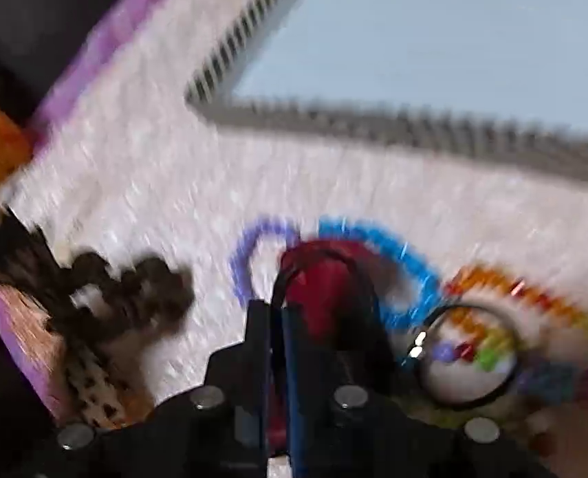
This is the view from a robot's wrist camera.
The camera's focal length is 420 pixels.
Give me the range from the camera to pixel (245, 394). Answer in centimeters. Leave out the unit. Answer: 8.7
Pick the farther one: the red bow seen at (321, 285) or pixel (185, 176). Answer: pixel (185, 176)
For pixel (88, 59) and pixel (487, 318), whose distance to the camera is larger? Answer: pixel (88, 59)
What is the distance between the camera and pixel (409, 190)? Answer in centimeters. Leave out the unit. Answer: 20.8
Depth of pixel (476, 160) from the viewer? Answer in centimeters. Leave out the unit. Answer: 18.8
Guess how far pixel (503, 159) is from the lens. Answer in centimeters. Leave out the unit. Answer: 17.6
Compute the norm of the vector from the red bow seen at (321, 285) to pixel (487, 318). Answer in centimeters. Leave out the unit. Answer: 7.0
